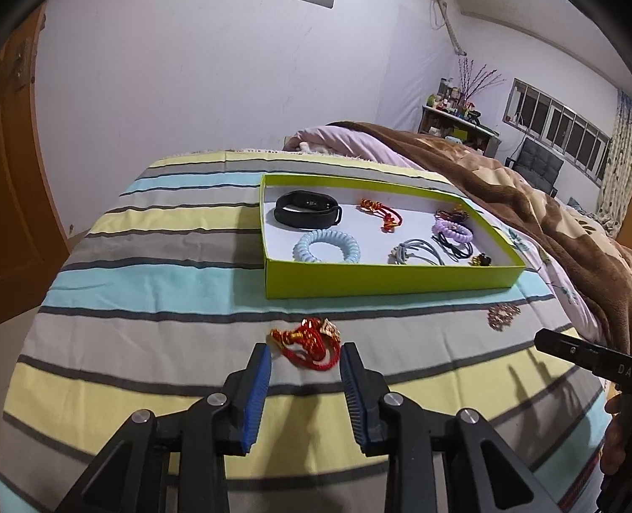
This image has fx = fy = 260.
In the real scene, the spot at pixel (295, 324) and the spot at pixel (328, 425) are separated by 3 inches, point to point.
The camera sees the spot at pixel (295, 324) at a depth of 6 inches.
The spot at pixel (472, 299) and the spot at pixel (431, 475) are 8 inches apart.
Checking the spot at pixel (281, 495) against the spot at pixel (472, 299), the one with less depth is the spot at pixel (281, 495).
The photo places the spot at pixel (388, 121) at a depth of 74 inches.
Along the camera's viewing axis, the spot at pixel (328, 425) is 5 inches out.
